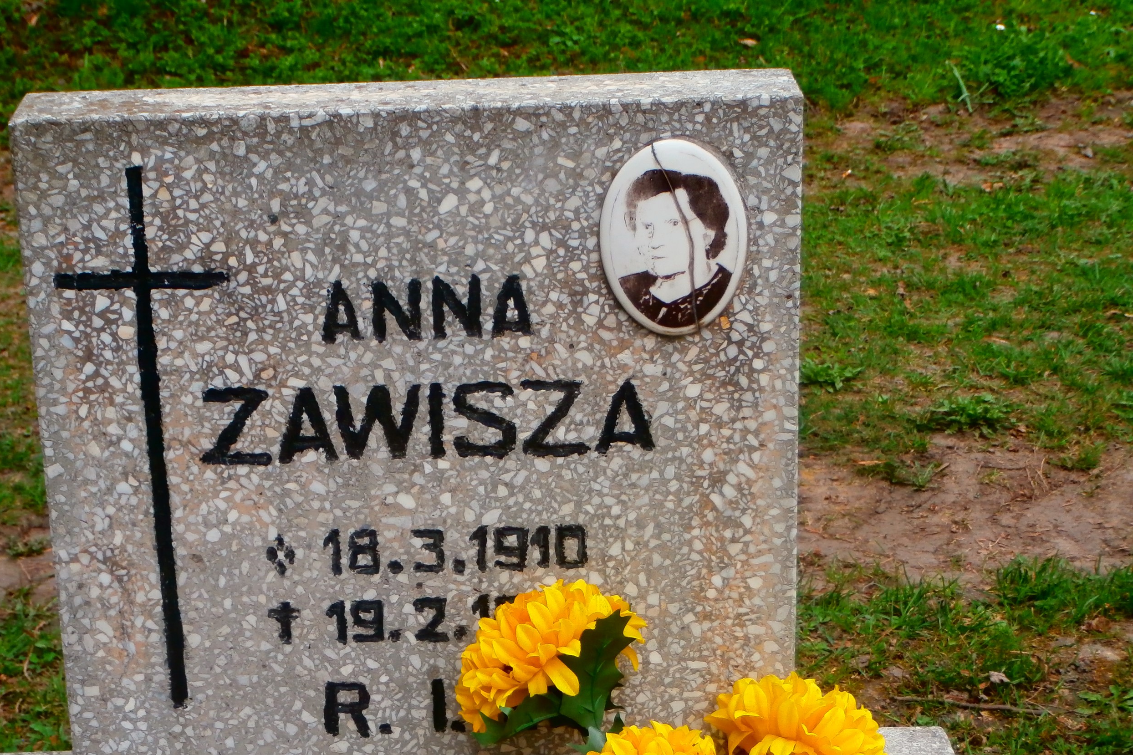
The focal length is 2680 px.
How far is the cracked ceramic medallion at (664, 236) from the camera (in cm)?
191.5
